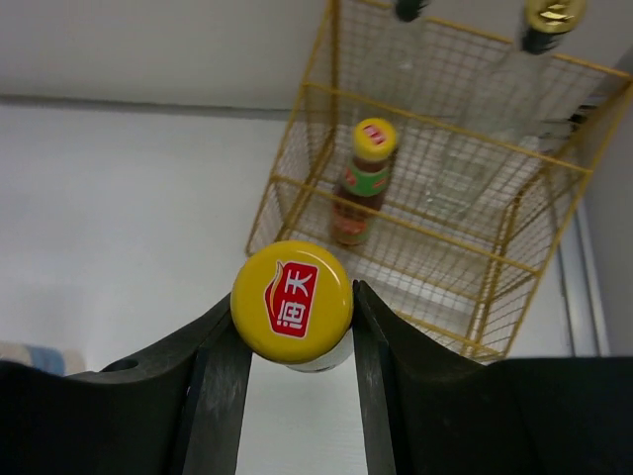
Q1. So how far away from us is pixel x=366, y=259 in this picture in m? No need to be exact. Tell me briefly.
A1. That's 0.49 m.

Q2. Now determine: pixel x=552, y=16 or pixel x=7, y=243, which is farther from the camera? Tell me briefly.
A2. Probably pixel x=7, y=243.

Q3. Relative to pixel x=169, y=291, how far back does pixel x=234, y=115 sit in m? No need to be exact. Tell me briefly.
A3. Close to 0.10 m.

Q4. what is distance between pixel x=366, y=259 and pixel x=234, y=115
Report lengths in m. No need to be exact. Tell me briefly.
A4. Around 0.30 m.

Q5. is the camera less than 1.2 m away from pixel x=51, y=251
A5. yes

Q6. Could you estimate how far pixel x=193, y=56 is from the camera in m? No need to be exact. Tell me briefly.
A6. It's about 0.52 m away.

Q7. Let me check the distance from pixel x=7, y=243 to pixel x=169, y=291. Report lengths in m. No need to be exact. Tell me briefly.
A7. Estimated: 0.24 m.

